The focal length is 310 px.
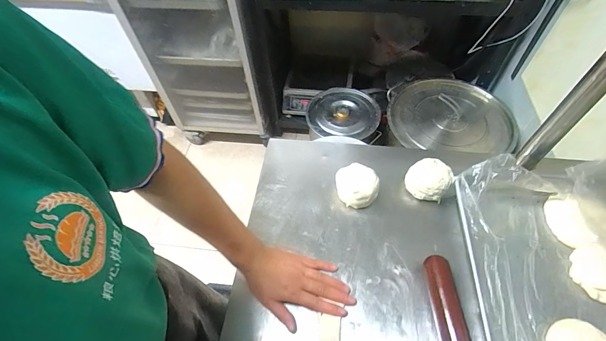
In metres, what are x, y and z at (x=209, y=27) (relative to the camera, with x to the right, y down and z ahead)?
(-0.366, -0.560, 1.198)

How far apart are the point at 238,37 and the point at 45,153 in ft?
3.75

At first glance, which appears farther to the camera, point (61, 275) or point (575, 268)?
point (575, 268)

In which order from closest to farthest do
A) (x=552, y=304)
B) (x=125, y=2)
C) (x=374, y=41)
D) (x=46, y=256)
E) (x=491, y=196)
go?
(x=46, y=256)
(x=552, y=304)
(x=491, y=196)
(x=125, y=2)
(x=374, y=41)

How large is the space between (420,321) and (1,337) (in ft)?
1.54

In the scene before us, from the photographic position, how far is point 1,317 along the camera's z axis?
0.475 feet

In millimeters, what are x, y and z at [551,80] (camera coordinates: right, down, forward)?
(870, -316, 1074)

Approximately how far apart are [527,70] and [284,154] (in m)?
1.03

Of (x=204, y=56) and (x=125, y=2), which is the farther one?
(x=204, y=56)

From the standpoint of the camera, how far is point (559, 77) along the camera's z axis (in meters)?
1.05

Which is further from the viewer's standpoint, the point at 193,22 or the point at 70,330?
the point at 193,22

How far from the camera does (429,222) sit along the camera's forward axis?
556 mm

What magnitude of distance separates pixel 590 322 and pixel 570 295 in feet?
0.13

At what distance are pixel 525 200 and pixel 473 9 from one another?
35.93 inches

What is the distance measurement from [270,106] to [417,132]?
82.3cm

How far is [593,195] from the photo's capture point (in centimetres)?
52.6

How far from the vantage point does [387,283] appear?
491mm

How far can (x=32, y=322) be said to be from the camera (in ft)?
0.51

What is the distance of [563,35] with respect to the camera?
38.25 inches

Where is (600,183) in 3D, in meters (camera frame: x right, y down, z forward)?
(0.515, 0.022, 0.530)

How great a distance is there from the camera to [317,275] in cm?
48.1

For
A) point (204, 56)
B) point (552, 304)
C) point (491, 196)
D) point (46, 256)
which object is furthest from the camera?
point (204, 56)

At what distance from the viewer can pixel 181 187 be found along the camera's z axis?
0.40 meters
